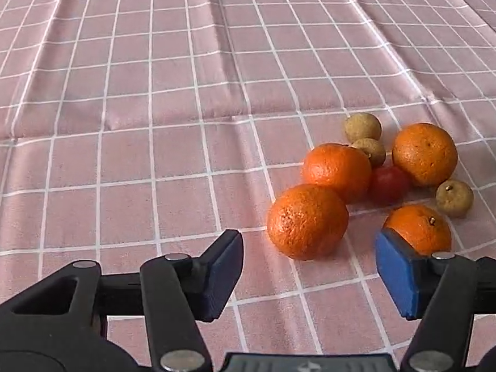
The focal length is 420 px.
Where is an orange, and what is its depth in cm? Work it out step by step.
Position in the image: (307, 220)
Edges: (283, 254), (329, 189)
Size in pixels = sqrt((329 - 283)**2 + (254 - 189)**2) = 80 px
Physical size ~ 4.4 cm
Distance = focal length * physical size / size in pixels = 420 * 4.4 / 80 = 23.1 cm
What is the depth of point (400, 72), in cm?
40.0
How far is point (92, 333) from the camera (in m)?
0.063
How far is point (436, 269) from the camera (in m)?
0.109
